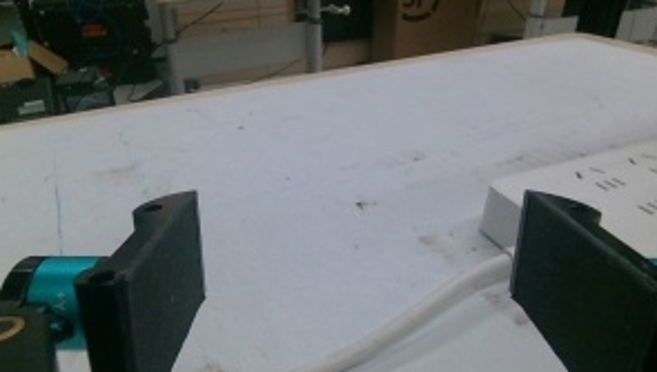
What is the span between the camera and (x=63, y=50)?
2458mm

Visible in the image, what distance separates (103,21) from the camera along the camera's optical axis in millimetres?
2470

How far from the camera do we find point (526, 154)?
1.187 feet

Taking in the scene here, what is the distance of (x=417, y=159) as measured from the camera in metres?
0.36

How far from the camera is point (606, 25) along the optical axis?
1.40 metres

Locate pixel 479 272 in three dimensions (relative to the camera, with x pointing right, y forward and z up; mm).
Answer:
(70, 223, -40)

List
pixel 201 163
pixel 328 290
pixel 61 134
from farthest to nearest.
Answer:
pixel 61 134 → pixel 201 163 → pixel 328 290

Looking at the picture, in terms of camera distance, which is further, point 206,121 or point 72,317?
point 206,121

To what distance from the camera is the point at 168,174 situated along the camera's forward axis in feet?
1.12

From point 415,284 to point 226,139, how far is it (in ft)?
0.71

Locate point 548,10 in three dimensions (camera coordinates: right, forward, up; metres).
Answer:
(1.023, 2.320, 0.815)

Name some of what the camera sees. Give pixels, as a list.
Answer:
- cord (379, 341)

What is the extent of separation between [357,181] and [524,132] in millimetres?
160

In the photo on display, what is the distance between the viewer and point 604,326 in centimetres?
8.1

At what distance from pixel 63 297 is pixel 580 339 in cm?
9.0

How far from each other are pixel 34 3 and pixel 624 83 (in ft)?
8.76

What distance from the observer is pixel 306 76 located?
0.53m
